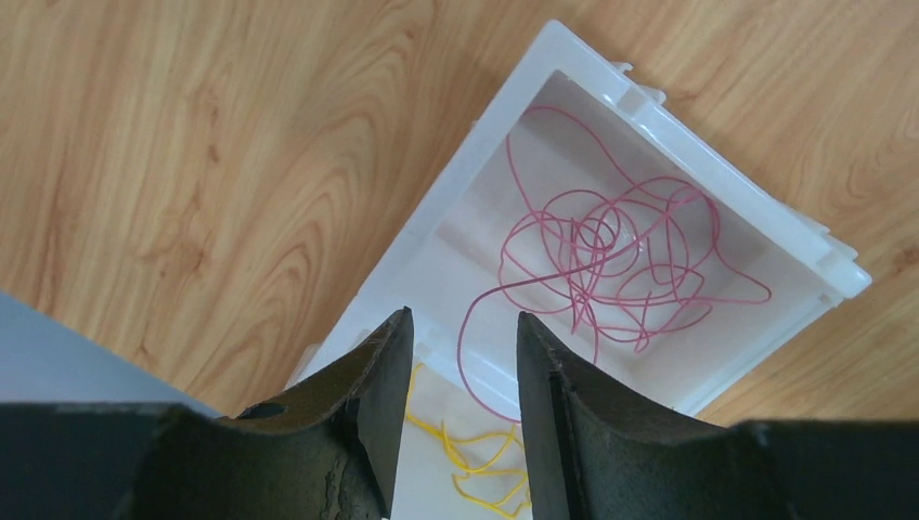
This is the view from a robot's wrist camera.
(1) how far ahead of the gripper tips is the white bin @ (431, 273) along its axis
Solution: 8.1 centimetres
(2) Lateral shift needed to align the end effector with the white bin?
Solution: 1.9 centimetres to the left
